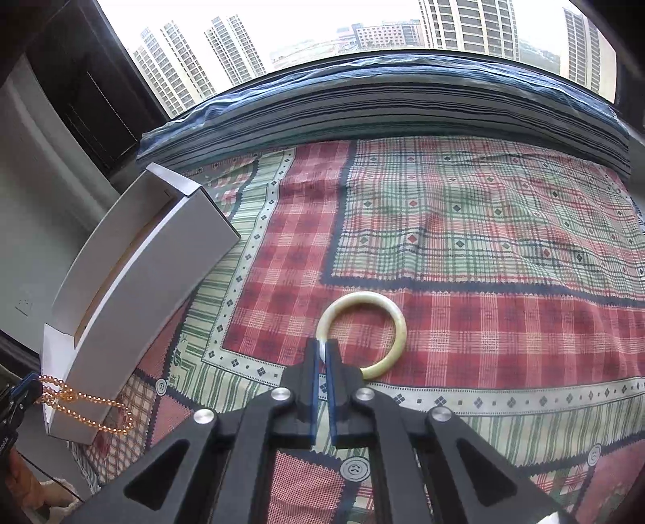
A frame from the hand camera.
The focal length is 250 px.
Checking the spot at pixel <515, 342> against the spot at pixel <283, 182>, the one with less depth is the spot at pixel <515, 342>.
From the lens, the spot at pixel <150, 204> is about 440mm away.
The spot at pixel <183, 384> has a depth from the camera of 237mm.
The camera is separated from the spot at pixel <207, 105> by 392mm.
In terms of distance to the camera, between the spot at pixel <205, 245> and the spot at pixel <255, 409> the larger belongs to the spot at pixel <205, 245>.
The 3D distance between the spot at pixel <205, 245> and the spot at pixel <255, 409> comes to 265mm.
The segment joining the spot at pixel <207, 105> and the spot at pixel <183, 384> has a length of 521mm.
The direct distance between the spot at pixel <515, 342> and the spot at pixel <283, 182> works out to 345mm.
